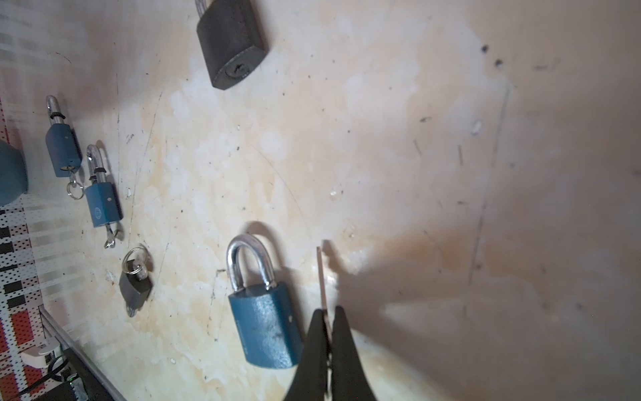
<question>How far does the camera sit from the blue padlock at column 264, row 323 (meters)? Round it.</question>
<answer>Its depth is about 0.11 m.</answer>
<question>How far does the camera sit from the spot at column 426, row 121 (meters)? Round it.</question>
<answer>Its depth is about 0.07 m.</answer>
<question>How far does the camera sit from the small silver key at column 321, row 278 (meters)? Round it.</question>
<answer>Its depth is about 0.10 m.</answer>
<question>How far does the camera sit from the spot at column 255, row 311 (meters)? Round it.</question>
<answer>Its depth is about 0.11 m.</answer>
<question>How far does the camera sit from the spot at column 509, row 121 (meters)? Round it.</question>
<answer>Its depth is about 0.06 m.</answer>
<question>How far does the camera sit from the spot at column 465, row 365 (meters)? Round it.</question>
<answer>Its depth is about 0.08 m.</answer>
